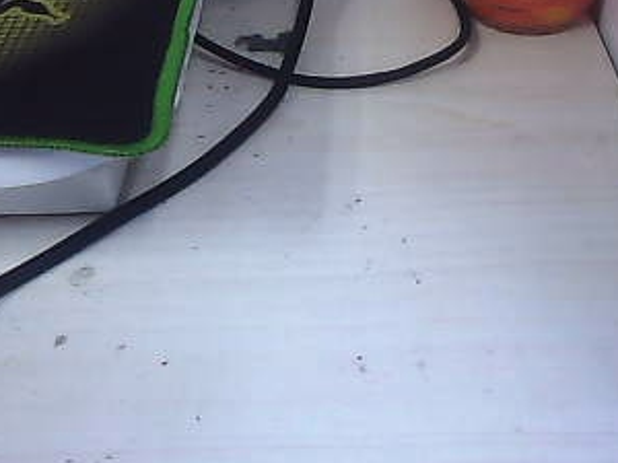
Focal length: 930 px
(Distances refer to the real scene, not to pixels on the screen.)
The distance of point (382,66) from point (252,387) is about 19 cm.
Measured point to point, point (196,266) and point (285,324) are 4 cm apart.
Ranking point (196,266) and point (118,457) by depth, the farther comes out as point (196,266).
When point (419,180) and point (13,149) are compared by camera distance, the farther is point (419,180).
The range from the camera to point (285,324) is 30 cm.
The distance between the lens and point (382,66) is 41 cm.
